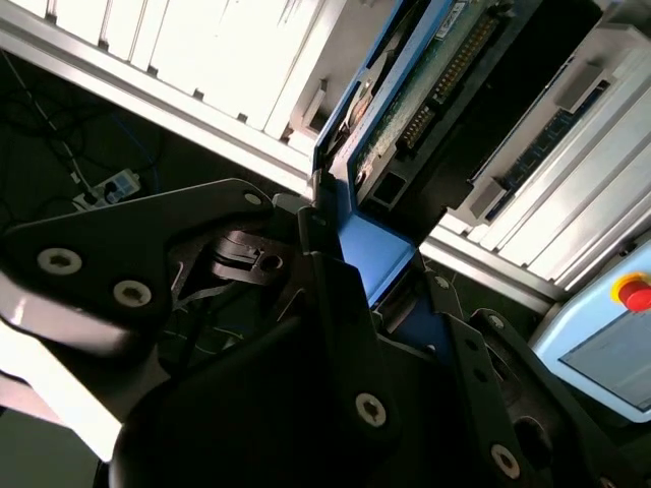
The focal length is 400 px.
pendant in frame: YES.
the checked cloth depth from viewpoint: Not in the image.
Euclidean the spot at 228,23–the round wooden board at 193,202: Not in view.
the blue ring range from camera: Not in this picture.
